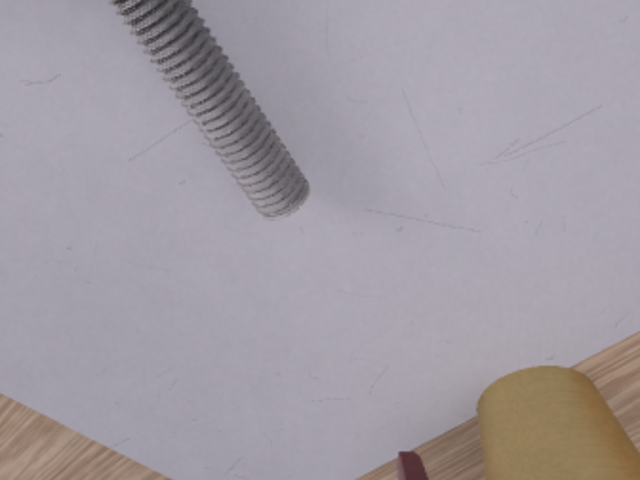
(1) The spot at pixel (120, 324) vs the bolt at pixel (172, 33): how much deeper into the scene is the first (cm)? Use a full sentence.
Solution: Behind the bolt at pixel (172, 33), at a greater camera distance, sits the spot at pixel (120, 324), by 10.6 centimetres.
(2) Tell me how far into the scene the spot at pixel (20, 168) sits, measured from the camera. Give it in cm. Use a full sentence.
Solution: The estimated depth of the spot at pixel (20, 168) from the camera is 21.1 centimetres.
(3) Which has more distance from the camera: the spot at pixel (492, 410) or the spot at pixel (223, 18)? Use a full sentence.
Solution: In terms of distance to the camera, between the spot at pixel (223, 18) and the spot at pixel (492, 410) the larger belongs to the spot at pixel (492, 410).
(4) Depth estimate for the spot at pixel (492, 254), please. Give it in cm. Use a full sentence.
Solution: The scene depth at the spot at pixel (492, 254) is 24.3 centimetres.
